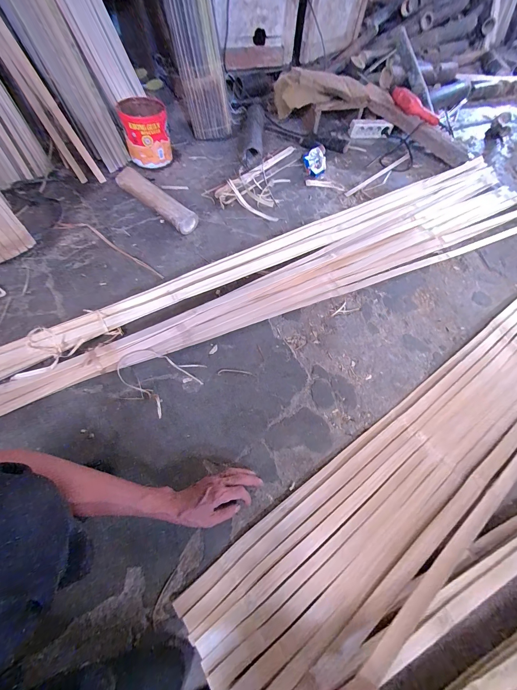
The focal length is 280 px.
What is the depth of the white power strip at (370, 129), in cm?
125.3
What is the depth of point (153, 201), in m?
0.852
